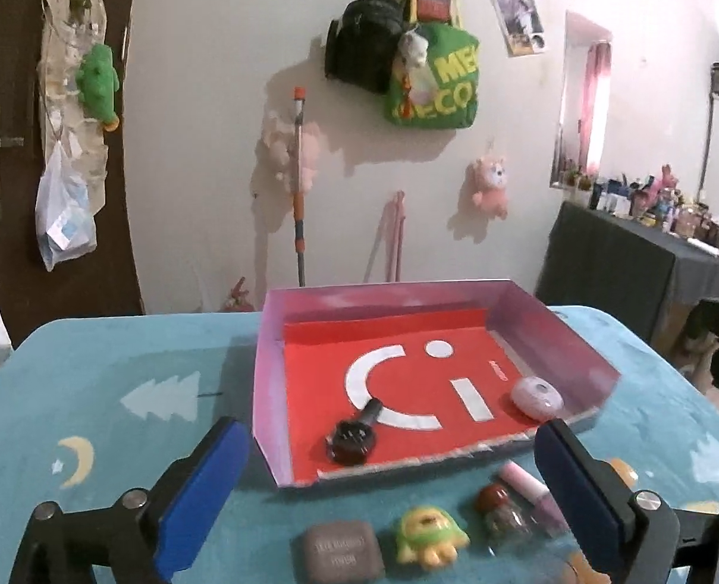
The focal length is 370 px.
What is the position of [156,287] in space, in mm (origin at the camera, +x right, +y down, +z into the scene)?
(-853, -32, 1372)

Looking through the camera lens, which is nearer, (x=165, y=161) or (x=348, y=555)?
(x=348, y=555)

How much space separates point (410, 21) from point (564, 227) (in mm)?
1091

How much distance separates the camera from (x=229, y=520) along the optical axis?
21.7 cm

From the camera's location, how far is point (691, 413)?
295 mm

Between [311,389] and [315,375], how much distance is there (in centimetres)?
2.4

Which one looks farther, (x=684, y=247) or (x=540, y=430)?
(x=684, y=247)

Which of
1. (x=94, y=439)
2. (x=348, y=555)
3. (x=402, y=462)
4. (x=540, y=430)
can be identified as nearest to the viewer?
(x=540, y=430)

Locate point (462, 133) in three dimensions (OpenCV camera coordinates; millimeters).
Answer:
(388, -625, 1300)

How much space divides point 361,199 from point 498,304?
3.198ft

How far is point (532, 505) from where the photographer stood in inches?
8.91

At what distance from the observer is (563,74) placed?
121.9cm

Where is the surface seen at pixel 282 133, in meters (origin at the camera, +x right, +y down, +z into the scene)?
(-0.270, -0.548, 1.169)

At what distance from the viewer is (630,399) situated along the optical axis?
13.11 inches

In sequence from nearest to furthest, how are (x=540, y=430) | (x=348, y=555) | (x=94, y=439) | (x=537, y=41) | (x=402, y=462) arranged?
(x=540, y=430) → (x=348, y=555) → (x=402, y=462) → (x=94, y=439) → (x=537, y=41)

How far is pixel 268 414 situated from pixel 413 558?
152 millimetres

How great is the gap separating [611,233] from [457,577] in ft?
4.616

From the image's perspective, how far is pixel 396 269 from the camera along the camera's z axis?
146.1 cm

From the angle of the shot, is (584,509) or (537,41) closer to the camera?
(584,509)

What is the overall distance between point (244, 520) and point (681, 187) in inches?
100.87

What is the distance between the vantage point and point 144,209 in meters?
1.233

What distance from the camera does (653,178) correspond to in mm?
1362

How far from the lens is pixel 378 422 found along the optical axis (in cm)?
31.8
